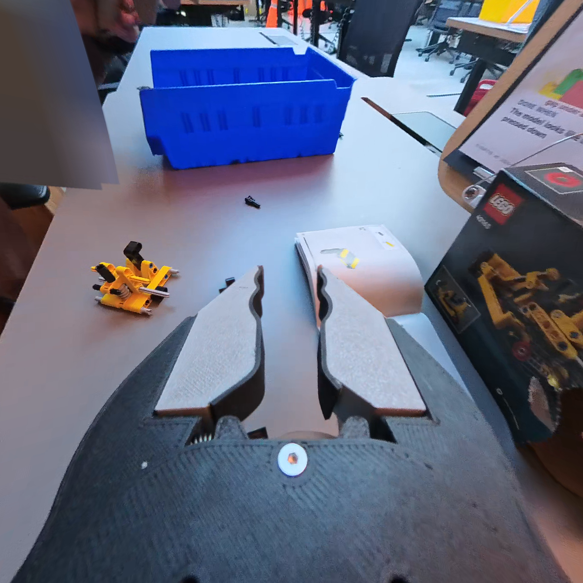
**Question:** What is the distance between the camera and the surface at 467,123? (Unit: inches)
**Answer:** about 9.7 inches

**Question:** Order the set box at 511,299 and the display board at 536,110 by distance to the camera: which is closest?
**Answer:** the set box

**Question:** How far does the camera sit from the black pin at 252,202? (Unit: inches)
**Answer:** about 12.8 inches

